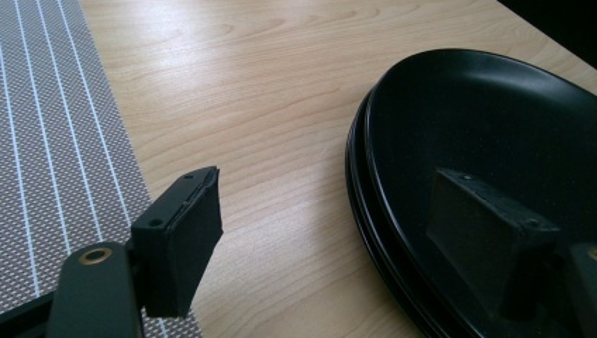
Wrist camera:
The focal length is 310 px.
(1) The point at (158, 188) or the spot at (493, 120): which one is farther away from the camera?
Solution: spot at (493, 120)
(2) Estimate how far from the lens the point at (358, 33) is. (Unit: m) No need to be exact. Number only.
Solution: 0.29
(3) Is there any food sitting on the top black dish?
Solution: No, it's empty.
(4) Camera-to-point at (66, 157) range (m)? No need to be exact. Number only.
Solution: 0.16
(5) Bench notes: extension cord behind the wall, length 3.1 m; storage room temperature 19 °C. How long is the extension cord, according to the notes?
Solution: The extension cord is 3.1 m long.
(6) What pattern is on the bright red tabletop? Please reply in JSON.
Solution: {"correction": "The tabletop is not bright red; it is light wood-coloured", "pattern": "wood grain"}
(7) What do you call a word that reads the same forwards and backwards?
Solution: A palindrome.
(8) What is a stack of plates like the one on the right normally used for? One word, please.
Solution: Serving
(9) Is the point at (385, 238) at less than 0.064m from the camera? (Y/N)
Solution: N
